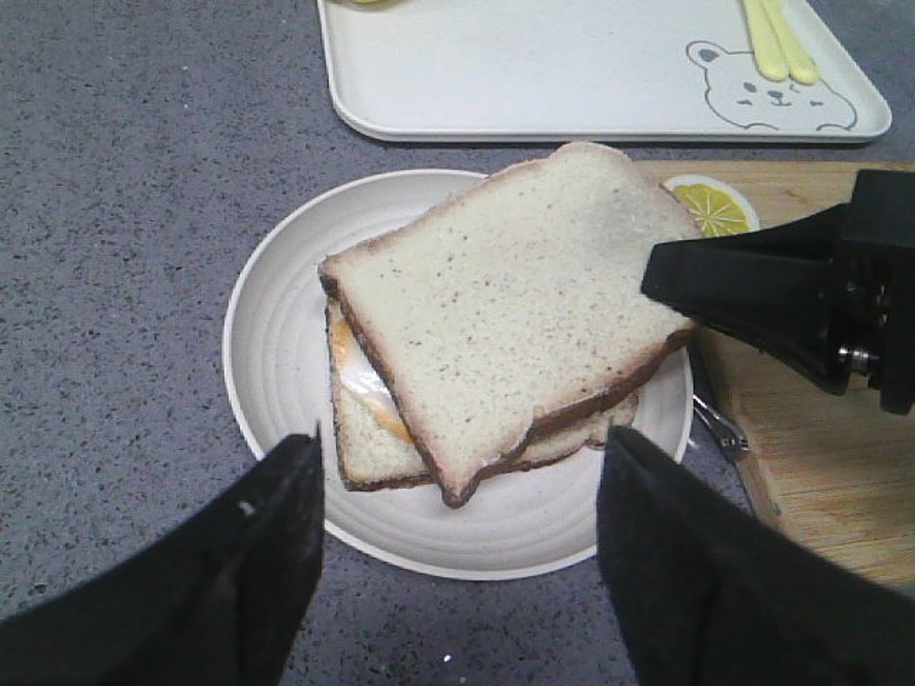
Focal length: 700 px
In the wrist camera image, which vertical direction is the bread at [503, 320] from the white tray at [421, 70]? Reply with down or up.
Down
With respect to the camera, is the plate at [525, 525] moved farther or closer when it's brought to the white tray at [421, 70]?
Farther
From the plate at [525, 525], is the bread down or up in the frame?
Up
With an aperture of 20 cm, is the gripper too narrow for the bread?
No
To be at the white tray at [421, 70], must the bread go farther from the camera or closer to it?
Farther
